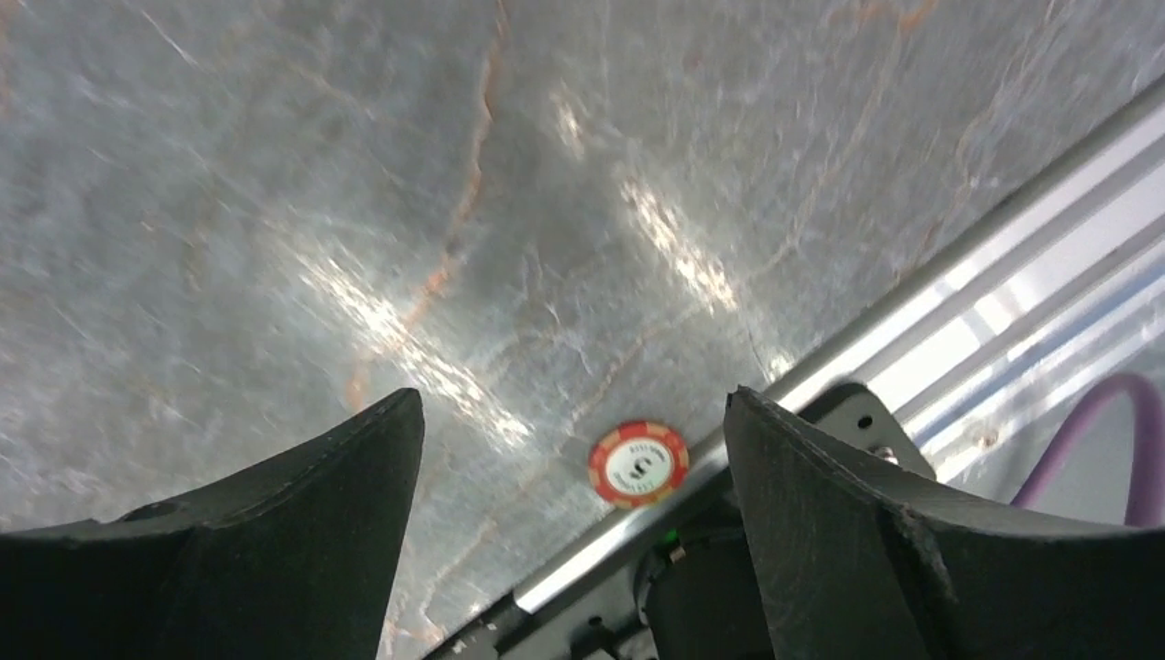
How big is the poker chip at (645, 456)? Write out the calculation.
Real size: about 3.9 cm
Endpoints: (604, 498), (672, 430)
Size in the image = sqrt((672 - 604)^2 + (498 - 430)^2) = 96 px
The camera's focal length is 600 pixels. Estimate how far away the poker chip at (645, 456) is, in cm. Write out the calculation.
Distance = focal length * real size / size in the image = 600 * 3.9 / 96 = 24.4 cm
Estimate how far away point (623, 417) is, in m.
0.226
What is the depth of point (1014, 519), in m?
0.069
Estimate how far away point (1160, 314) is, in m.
0.234
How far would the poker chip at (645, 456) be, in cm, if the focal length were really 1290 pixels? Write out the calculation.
Distance = focal length * real size / size in the image = 1290 * 3.9 / 96 = 52.4 cm
